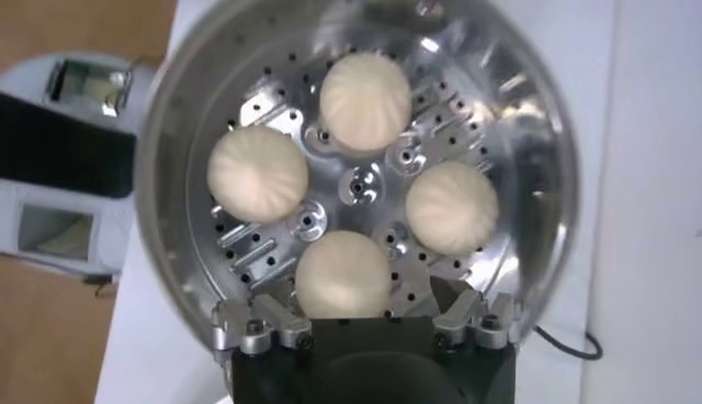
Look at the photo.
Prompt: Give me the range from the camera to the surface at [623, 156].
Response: Roughly 0.496 m.

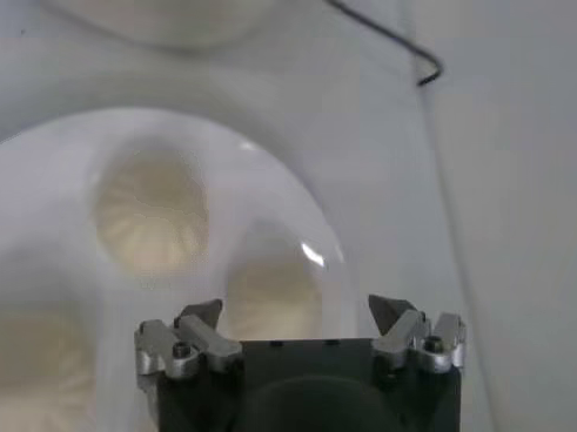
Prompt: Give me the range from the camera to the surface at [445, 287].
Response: Roughly 0.455 m.

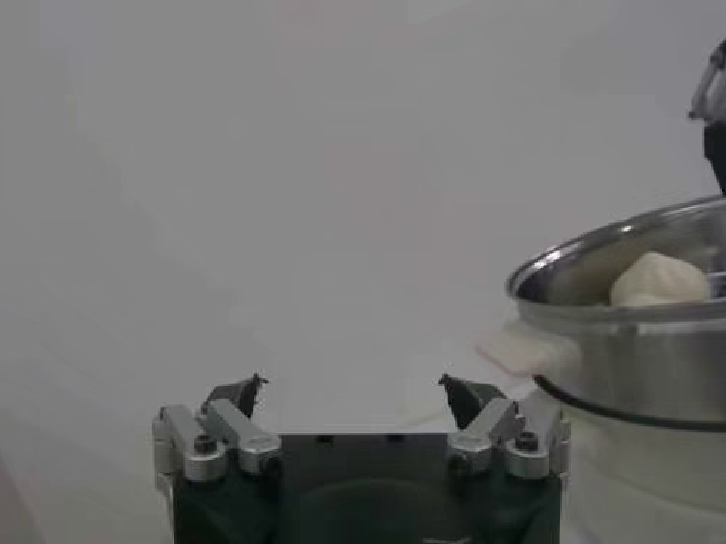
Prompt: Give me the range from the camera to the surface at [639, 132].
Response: Roughly 0.729 m.

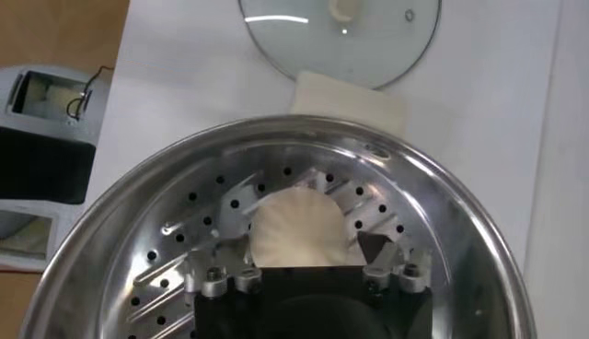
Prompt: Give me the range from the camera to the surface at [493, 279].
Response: Roughly 0.206 m.

